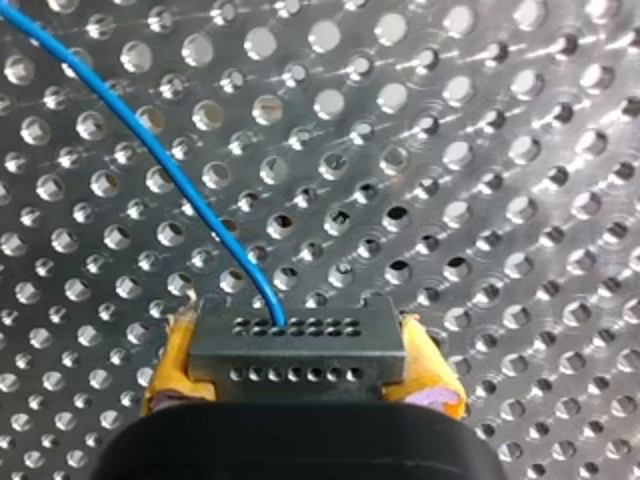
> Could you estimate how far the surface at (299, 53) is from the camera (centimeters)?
From where the picture was taken, the surface at (299, 53) is about 18.9 cm away.
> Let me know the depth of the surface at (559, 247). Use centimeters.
Relative to the camera, the surface at (559, 247) sits at a depth of 20.8 cm.
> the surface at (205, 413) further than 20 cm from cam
No.
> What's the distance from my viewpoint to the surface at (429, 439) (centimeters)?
In camera coordinates, the surface at (429, 439) has a depth of 7.8 cm.
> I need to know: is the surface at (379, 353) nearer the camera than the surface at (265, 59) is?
Yes.
